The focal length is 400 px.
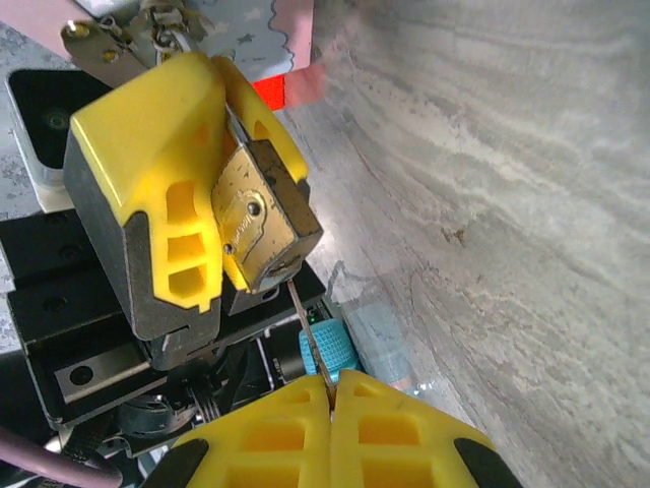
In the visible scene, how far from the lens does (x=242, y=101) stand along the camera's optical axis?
9.4cm

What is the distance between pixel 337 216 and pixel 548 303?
0.544 ft

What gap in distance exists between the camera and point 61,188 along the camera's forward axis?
15.1cm

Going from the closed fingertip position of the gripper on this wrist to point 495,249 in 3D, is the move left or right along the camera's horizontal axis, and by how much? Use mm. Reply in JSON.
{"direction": "right", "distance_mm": 37}

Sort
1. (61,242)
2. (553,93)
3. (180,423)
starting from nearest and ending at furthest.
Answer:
1. (553,93)
2. (61,242)
3. (180,423)

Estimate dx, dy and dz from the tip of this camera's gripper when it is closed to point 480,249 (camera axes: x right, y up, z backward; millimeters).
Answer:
(36, 34, 0)

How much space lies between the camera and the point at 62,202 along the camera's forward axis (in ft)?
0.50

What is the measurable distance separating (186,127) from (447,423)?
0.08 meters

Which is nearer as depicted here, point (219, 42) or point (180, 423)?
point (219, 42)

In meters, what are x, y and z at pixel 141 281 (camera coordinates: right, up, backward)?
(-0.046, -0.009, -0.098)

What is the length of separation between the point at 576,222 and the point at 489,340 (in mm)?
50

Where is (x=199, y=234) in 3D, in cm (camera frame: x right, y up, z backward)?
(-3.3, 0.3, -10.3)

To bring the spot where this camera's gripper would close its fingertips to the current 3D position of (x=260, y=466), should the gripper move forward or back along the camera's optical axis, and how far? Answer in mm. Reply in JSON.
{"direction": "back", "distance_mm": 35}

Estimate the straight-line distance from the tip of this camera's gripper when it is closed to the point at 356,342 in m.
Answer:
0.23

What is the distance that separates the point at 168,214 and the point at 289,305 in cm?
6.8

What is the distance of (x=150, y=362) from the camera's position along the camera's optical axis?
12.5cm

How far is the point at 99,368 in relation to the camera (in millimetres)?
122

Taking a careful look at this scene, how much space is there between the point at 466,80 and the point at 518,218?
0.03 meters

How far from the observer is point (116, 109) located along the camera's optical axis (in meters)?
0.09

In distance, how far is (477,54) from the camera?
73mm

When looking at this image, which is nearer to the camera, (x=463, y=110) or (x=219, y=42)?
(x=463, y=110)

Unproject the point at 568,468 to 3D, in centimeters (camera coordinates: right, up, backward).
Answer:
(5.3, -4.9, -8.7)

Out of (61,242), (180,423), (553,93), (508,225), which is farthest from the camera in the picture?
(180,423)

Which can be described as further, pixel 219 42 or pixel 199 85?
pixel 219 42

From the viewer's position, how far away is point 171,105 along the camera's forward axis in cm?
8.9

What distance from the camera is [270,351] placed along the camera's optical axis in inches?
16.35

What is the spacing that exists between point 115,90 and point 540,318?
0.354ft
